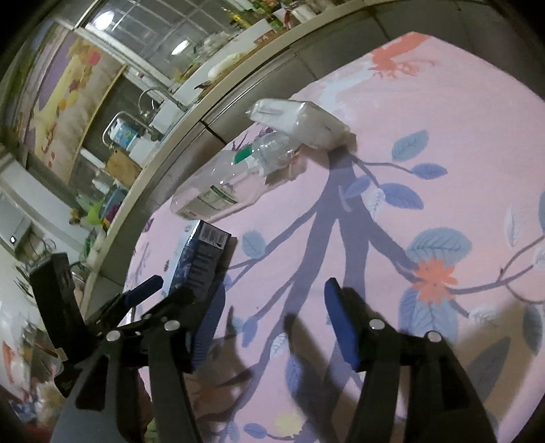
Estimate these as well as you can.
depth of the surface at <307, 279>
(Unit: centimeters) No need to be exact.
16 cm
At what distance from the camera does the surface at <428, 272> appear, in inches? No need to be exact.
4 in
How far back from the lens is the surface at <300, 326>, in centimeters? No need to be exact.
15 cm
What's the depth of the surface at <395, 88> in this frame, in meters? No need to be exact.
0.17 m
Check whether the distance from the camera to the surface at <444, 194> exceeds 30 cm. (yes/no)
no
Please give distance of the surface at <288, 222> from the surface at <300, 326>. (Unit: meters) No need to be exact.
0.10 m
